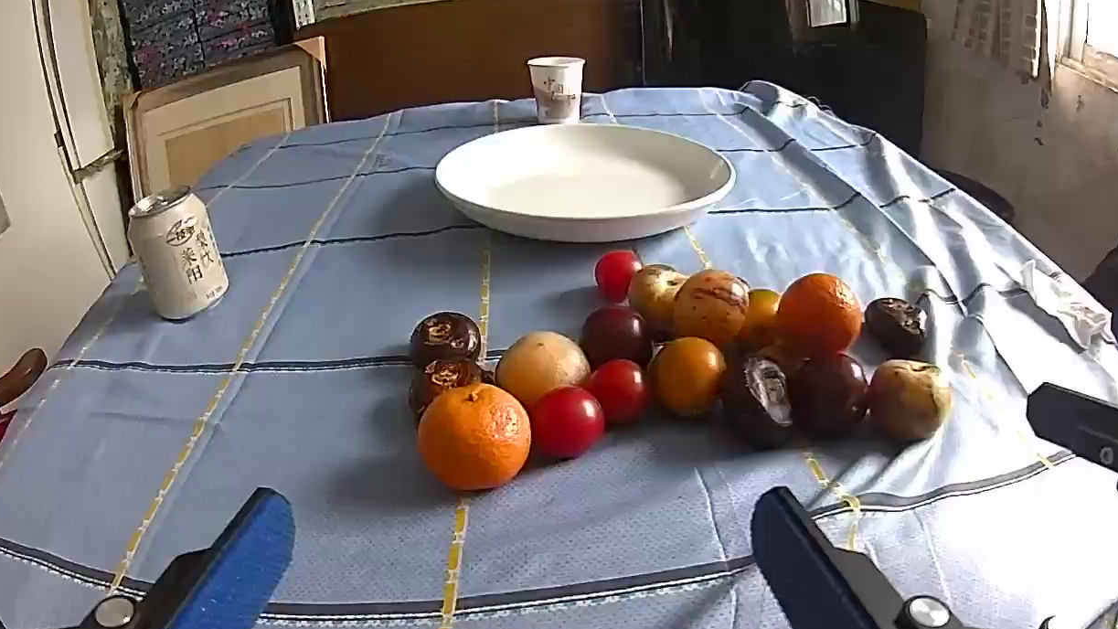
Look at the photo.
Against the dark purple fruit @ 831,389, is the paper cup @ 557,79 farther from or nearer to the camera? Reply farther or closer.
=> farther
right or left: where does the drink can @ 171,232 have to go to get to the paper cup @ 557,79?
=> right
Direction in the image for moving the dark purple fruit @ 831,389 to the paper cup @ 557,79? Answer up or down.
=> up
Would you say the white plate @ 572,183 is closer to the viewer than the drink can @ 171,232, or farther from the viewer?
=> farther
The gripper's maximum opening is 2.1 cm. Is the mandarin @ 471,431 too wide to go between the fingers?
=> yep
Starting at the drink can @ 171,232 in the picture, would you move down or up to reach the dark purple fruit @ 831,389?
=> down
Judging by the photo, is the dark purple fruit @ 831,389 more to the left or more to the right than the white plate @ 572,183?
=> right
